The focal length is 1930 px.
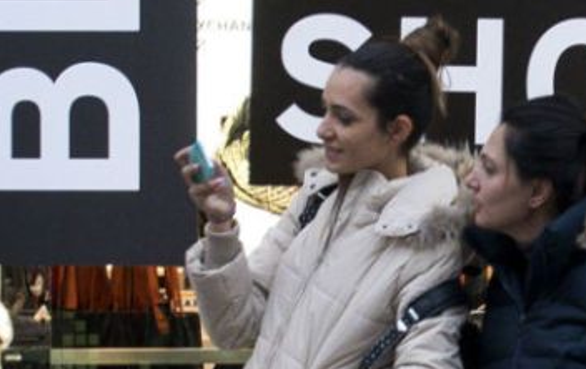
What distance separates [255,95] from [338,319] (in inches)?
51.1

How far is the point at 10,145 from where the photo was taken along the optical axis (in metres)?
4.90

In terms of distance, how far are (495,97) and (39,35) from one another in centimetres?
116

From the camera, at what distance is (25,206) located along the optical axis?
16.1 feet

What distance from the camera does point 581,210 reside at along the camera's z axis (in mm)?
3675

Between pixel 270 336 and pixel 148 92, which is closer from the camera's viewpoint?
pixel 270 336

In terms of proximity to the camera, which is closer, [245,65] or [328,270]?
[328,270]

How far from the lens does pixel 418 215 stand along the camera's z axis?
3818 mm

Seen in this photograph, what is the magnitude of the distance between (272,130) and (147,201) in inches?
14.6

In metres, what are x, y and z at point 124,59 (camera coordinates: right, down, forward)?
(-0.42, -0.32, 4.90)

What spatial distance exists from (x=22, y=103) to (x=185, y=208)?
1.59 feet

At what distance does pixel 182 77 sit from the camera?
4923mm

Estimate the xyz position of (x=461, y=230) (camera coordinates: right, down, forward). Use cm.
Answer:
(34, 9, 384)

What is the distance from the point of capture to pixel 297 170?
4.32 meters

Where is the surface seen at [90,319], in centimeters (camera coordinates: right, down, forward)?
(-55, 37, 527)

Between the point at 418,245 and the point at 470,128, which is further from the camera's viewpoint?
the point at 470,128

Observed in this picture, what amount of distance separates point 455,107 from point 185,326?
3.23 feet

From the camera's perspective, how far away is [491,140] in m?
3.76

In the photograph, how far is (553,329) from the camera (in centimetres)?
364

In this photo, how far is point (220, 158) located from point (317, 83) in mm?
331

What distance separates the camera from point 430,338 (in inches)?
147
